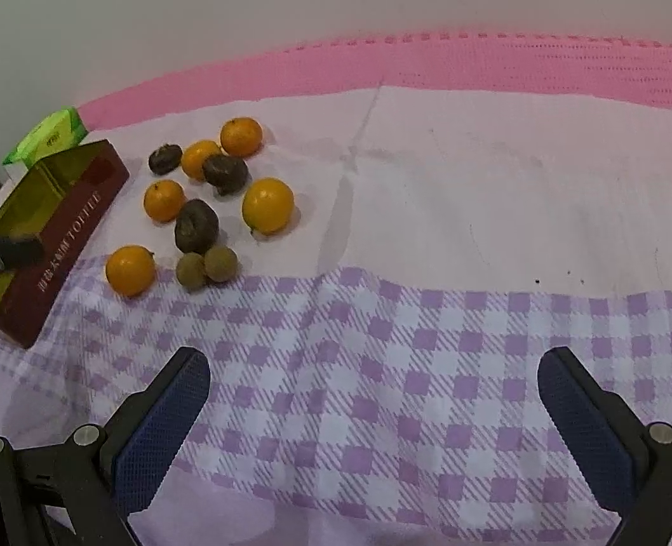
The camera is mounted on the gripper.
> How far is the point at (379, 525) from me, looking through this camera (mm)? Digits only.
133
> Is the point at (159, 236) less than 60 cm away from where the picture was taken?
yep
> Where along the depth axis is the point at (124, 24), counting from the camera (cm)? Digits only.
49.3
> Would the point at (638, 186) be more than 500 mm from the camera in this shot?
nope
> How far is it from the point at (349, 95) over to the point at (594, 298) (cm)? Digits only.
31.0
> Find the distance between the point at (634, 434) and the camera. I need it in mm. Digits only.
58
